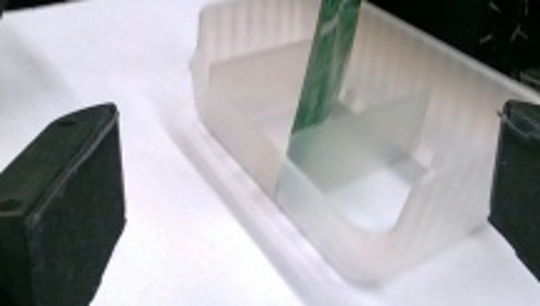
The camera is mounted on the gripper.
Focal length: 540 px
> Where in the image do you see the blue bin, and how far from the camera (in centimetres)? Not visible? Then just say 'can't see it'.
can't see it
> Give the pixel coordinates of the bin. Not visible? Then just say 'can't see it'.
406,235
